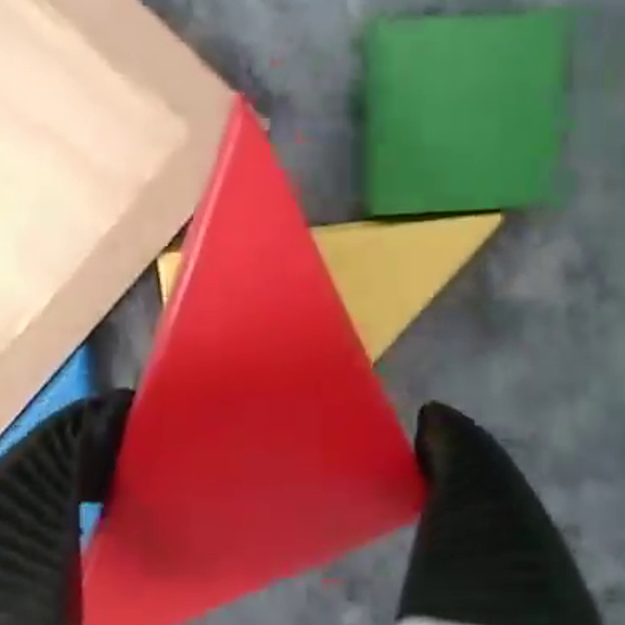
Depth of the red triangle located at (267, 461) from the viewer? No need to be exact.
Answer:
115 millimeters
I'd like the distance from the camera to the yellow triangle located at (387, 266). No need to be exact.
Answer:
142 millimeters
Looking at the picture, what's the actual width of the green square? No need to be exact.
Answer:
37 millimeters
